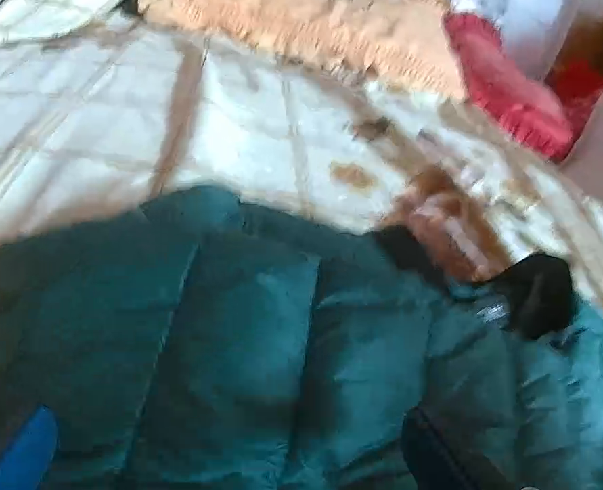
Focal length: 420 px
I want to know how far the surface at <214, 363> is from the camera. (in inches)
It's 5.0 inches away.
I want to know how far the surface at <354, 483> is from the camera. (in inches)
It's 5.0 inches away.
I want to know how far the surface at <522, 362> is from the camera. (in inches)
It's 6.8 inches away.
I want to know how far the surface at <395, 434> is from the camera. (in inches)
It's 5.4 inches away.
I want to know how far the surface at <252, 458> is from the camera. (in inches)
It's 4.6 inches away.
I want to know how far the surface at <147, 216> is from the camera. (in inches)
It's 6.8 inches away.
